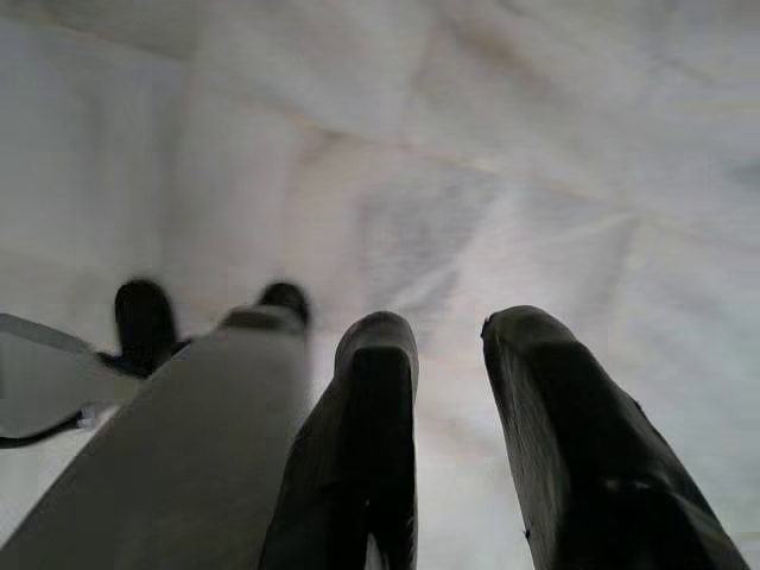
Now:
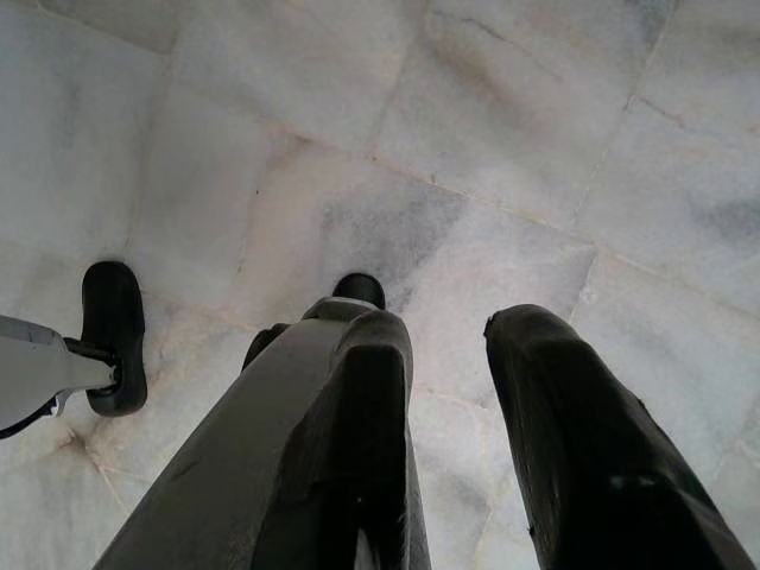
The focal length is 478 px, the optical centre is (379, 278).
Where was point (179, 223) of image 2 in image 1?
[214, 230]
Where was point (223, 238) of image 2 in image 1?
[260, 240]
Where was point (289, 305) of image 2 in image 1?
[333, 303]
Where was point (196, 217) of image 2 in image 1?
[231, 222]
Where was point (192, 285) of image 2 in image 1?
[233, 291]
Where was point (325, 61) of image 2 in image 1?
[347, 52]
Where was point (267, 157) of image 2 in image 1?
[297, 154]
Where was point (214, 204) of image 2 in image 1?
[248, 207]
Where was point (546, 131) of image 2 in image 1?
[576, 101]
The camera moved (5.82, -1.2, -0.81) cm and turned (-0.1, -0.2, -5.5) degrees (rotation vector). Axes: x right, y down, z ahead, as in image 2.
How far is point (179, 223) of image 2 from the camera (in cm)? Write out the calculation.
Same point in image 1: (214, 230)
Lens distortion: small
Without the rotation = (214, 230) rotated by (0.1, 0.2, 5.5) degrees = (221, 214)
Shift in x = 221 - 179 = 42 px
Pixels from centre = 221 - 379 = -158 px
Depth = (focal length * move right - pixels from centre * move ahead) / shift = (478 * 5.82 - (-158) * (-0.81)) / 42 = (2781.96 - 127.98) / 42 = 2653.98 / 42 = 63.2 cm
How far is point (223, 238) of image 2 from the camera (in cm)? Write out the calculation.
Same point in image 1: (260, 240)
Lens distortion: small
Without the rotation = (260, 240) rotated by (0.1, 0.2, 5.5) degrees = (266, 228)
Shift in x = 266 - 223 = 43 px
Pixels from centre = 266 - 379 = -113 px
Depth = (focal length * move right - pixels from centre * move ahead) / shift = (478 * 5.82 - (-113) * (-0.81)) / 43 = (2781.96 - 91.53) / 43 = 2690.43 / 43 = 62.6 cm
